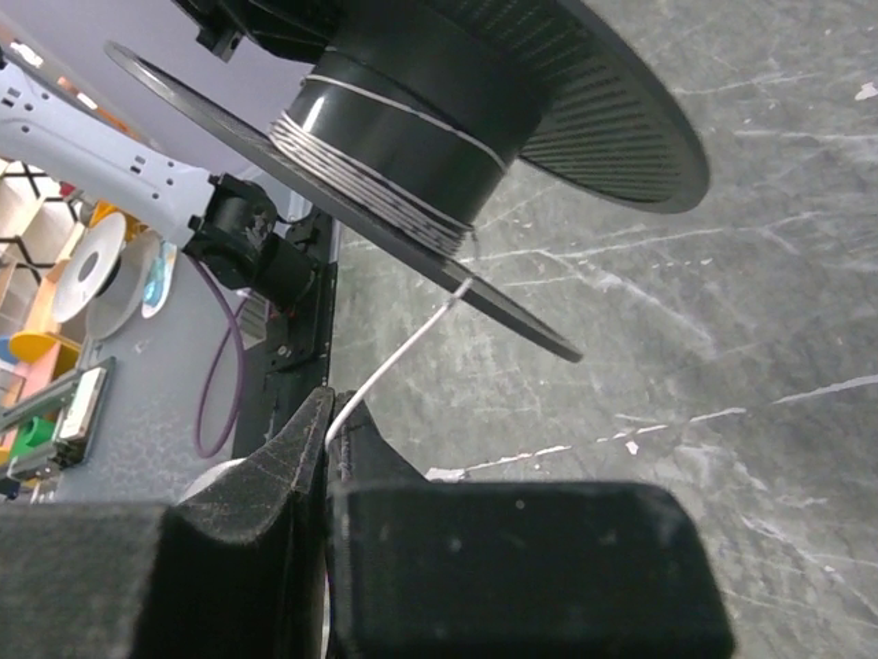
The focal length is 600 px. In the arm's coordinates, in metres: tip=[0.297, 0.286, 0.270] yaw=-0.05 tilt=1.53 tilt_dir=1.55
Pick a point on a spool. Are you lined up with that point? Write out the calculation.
Spool: pixel (413, 131)
Where the gripper would land if lowered straight down: (654, 595)
Gap right in the image ≈ 0.037 m, ignoring height (the point only appears left of the landing spot because of the viewpoint)
Gap up in the image ≈ 0.060 m
Image right, in the arm's axes = (cos(yaw), sin(yaw)) = (cos(-0.05), sin(-0.05)) = (0.999, -0.050)
Image up, in the arm's axes = (-sin(yaw), cos(yaw)) = (0.050, 0.999)
Move = gap right × image right + gap up × image up = 0.037 × (0.999, -0.050) + 0.060 × (0.050, 0.999) = (0.040, 0.058) m
New position = tip + move = (0.297, 0.286) + (0.040, 0.058) = (0.337, 0.344) m
Distance to move = √(0.040² + 0.058²) = 0.070 m
Lined up (within 0.02 m)? 0.070 ≥ 0.02, so no
